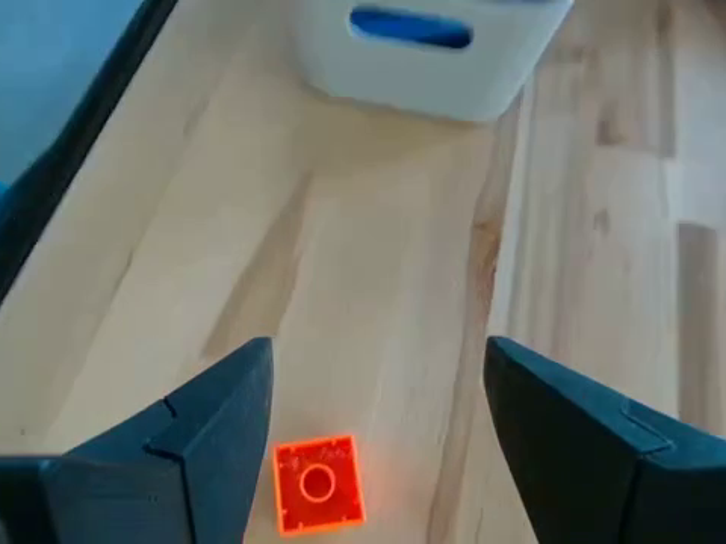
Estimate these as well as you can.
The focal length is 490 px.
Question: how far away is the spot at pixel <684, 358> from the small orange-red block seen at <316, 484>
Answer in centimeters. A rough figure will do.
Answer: Looks like 17 centimeters.

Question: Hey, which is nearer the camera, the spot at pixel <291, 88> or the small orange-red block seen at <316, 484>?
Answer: The small orange-red block seen at <316, 484> is nearer the lens.

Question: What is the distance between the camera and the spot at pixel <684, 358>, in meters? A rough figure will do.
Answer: 0.23 meters or so.

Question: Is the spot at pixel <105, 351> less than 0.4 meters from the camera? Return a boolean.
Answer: True

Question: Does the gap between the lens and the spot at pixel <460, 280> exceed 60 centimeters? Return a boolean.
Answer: False

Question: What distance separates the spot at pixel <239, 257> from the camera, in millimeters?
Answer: Its depth is about 239 millimeters.

